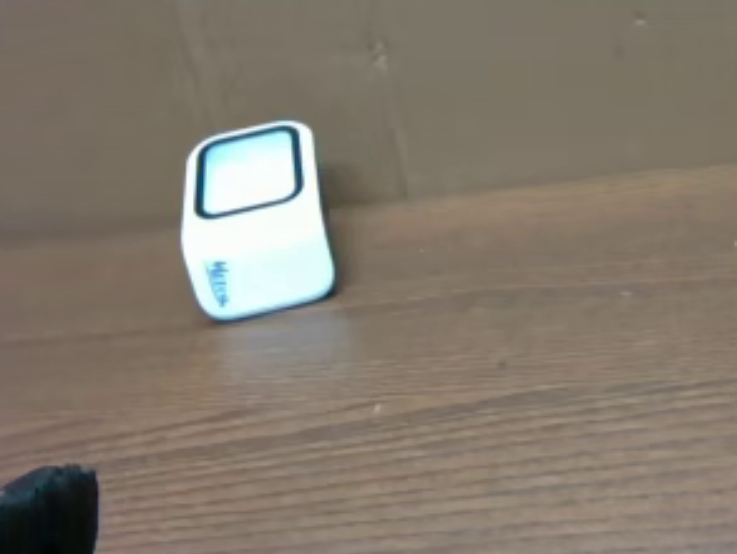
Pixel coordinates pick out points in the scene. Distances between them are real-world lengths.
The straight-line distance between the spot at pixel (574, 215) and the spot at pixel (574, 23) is 140 millimetres.
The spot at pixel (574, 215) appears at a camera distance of 570 millimetres.
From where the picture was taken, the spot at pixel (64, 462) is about 463 millimetres away.
